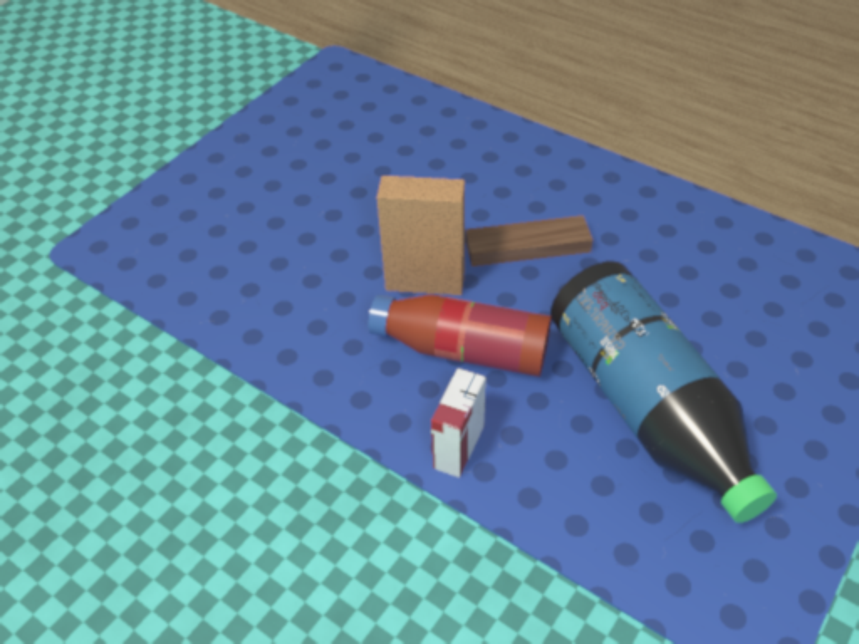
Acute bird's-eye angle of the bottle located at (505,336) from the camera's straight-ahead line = 73°
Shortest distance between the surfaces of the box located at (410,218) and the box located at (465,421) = 11.7 centimetres
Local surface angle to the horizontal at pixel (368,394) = 0°
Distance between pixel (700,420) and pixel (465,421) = 14.5 centimetres
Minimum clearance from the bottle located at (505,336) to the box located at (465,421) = 3.8 centimetres
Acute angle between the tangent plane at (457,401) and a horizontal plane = 0°
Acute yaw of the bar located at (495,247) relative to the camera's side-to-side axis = 8°
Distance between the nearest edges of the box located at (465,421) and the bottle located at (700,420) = 7.8 centimetres
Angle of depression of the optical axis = 49°
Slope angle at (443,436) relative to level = 90°
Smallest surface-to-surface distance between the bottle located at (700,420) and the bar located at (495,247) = 6.8 centimetres
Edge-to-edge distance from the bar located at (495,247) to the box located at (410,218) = 1.0 centimetres
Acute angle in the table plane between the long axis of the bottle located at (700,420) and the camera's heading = 23°
